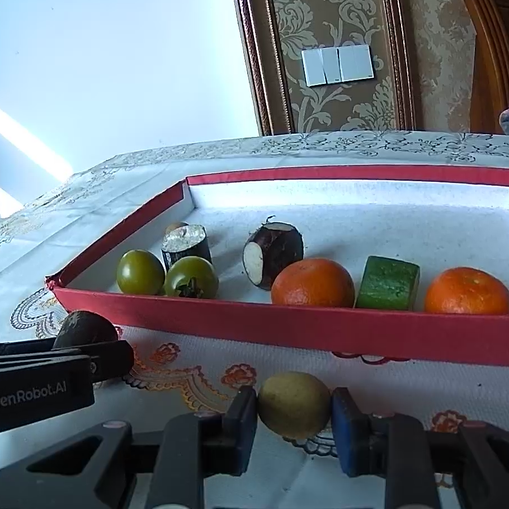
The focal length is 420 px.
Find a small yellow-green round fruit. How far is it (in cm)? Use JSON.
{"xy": [294, 400], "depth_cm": 13.4}
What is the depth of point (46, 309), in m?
0.301
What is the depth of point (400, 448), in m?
0.079
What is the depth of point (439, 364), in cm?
19.0
